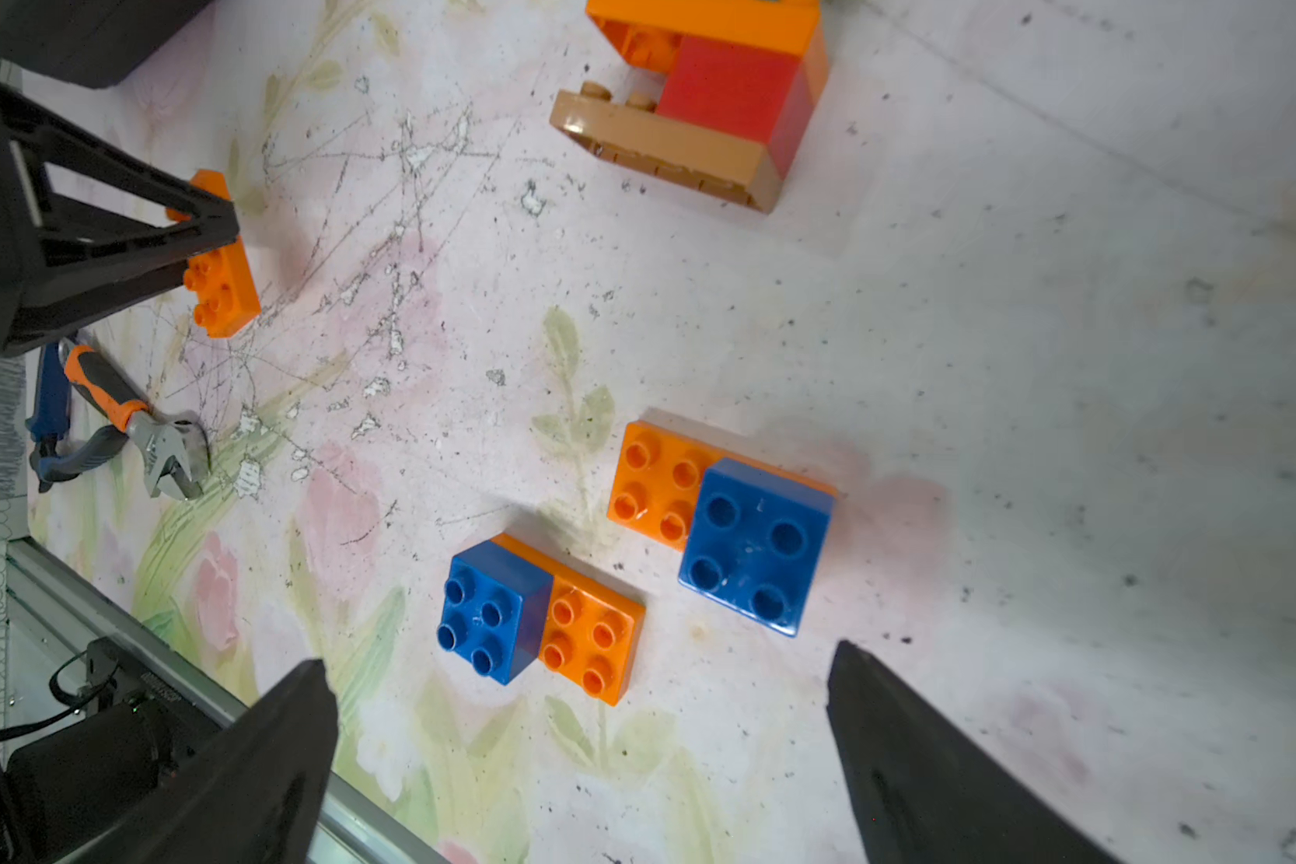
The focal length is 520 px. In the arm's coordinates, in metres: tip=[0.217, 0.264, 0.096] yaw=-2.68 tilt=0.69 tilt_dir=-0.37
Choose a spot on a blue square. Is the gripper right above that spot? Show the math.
Blue square: at (759, 528)
Spot straight below the gripper: (679, 590)
Gap right in the picture ≈ 0.021 m
Gap up in the picture ≈ 0.018 m
Picture right, in the arm's axes = (cos(yaw), sin(yaw)) = (cos(-2.68), sin(-2.68)) = (-0.895, -0.445)
Picture up, in the arm's axes = (-sin(yaw), cos(yaw)) = (0.445, -0.895)
Move = gap right × picture right + gap up × picture up = 0.021 × (-0.895, -0.445) + 0.018 × (0.445, -0.895) = (-0.011, -0.025) m
New position = tip + move = (0.217, 0.264) + (-0.011, -0.025) = (0.206, 0.239) m
Length of the move = √((-0.011)² + (-0.025)²) = 0.027 m
Lined up (within 0.02 m)? 0.027 ≥ 0.02, so no
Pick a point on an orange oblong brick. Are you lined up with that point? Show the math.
Orange oblong brick: at (593, 628)
Spot straight below the gripper: (679, 590)
Gap right in the picture ≈ -0.035 m
Gap up in the picture ≈ -0.024 m
Picture right, in the arm's axes = (cos(yaw), sin(yaw)) = (cos(-2.68), sin(-2.68)) = (-0.895, -0.445)
Picture up, in the arm's axes = (-sin(yaw), cos(yaw)) = (0.445, -0.895)
Move = gap right × picture right + gap up × picture up = -0.035 × (-0.895, -0.445) + (-0.024) × (0.445, -0.895) = (0.021, 0.037) m
New position = tip + move = (0.217, 0.264) + (0.021, 0.037) = (0.238, 0.301) m
Length of the move = √(0.021² + 0.037²) = 0.043 m
Lined up (within 0.02 m)? 0.043 ≥ 0.02, so no
